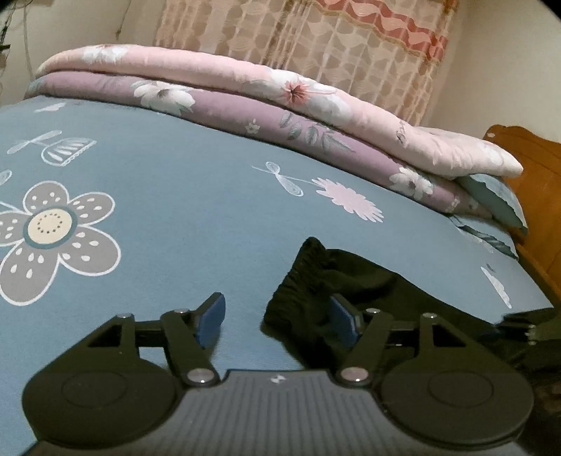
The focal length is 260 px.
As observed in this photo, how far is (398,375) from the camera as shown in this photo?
54 millimetres

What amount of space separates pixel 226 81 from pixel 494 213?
1010mm

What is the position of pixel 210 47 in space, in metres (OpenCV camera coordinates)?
(-0.541, -1.503, 1.651)

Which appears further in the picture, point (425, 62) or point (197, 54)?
point (425, 62)

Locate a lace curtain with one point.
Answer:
[316, 41]

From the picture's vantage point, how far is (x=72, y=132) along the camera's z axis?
33.6 cm

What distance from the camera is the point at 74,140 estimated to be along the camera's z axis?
1.022ft

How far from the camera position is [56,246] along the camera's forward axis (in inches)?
6.23

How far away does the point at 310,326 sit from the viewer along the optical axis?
0.161 m

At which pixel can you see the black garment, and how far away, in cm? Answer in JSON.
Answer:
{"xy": [368, 276], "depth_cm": 22.2}

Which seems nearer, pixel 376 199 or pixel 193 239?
pixel 193 239

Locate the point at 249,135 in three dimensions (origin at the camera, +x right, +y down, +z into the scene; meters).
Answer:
(-0.070, -0.253, 0.628)

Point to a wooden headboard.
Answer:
[528, 167]

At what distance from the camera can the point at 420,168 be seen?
68.3cm

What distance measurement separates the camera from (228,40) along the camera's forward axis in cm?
161.1

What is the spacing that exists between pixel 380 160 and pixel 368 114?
0.435 ft

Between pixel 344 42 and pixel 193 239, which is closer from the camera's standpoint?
pixel 193 239

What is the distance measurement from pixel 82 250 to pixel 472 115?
2180 mm

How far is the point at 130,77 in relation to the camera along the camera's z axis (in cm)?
57.0

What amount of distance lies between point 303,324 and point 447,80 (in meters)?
2.548
